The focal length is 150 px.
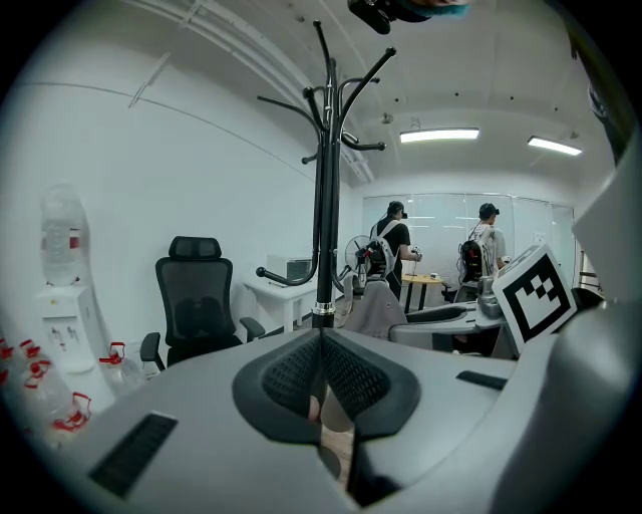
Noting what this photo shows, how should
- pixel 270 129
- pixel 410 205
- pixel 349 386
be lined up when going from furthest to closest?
1. pixel 410 205
2. pixel 270 129
3. pixel 349 386

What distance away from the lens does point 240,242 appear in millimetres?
1430

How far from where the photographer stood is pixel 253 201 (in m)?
1.507

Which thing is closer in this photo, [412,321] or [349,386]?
[349,386]

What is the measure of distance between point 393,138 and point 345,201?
174.3cm

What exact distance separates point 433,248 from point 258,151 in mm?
3671

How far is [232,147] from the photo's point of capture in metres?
1.190

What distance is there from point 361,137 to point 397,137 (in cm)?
96.6

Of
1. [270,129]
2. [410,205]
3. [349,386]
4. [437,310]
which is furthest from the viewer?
[410,205]

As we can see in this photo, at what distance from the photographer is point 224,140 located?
43.43 inches

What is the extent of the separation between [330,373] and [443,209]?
398.4 cm

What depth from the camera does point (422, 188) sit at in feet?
9.832

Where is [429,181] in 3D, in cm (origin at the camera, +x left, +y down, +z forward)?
(-254.3, -174.9, 289.3)

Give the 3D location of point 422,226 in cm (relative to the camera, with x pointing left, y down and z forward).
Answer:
(-231.5, -67.4, 304.6)

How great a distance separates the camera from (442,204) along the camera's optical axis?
2.771m

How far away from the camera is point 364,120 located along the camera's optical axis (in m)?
2.623

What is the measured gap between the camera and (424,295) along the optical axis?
236.3cm

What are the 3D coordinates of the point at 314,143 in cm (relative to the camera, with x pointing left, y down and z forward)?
(11.2, -199.7, 232.2)

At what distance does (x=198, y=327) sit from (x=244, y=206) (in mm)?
1179

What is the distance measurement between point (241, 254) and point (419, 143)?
15.022ft

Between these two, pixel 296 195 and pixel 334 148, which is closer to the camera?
pixel 334 148

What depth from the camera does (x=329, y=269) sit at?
31.1cm

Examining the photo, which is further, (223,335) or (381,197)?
(381,197)
